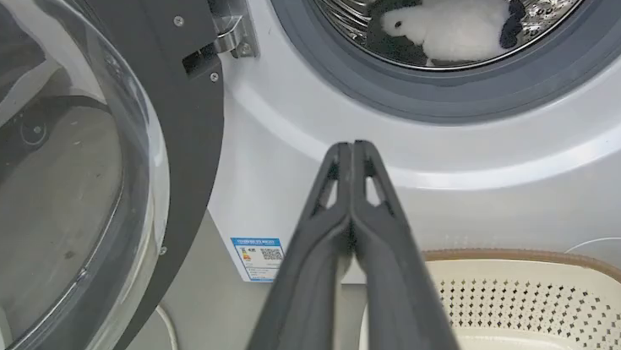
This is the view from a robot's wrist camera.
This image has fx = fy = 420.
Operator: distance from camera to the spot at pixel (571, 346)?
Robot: 0.519 m.
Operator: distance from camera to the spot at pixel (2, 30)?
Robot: 0.207 m.
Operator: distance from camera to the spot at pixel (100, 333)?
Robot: 0.264 m.
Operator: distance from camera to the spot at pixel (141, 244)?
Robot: 0.266 m.
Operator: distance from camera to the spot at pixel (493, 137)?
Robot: 0.419 m.
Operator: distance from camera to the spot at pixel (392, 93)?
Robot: 0.408 m.
